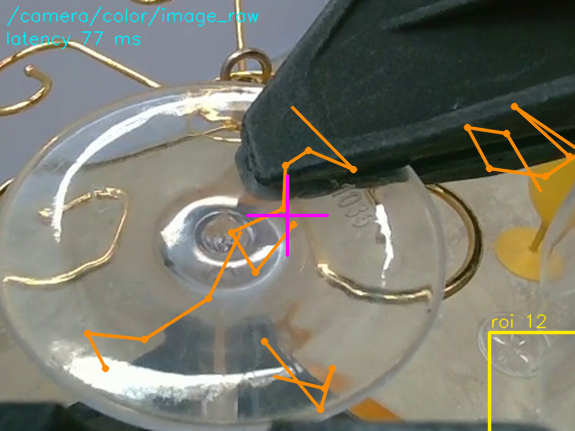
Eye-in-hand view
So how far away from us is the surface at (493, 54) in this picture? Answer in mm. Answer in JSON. {"value_mm": 92}
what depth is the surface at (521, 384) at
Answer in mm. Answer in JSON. {"value_mm": 473}
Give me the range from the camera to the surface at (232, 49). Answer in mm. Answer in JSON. {"value_mm": 809}
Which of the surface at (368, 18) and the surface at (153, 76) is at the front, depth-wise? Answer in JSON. {"value": "surface at (368, 18)"}
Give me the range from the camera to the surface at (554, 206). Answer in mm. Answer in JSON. {"value_mm": 483}
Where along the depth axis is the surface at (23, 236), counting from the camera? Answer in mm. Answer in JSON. {"value_mm": 72}
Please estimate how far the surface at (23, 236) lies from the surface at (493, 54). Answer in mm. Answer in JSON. {"value_mm": 84}
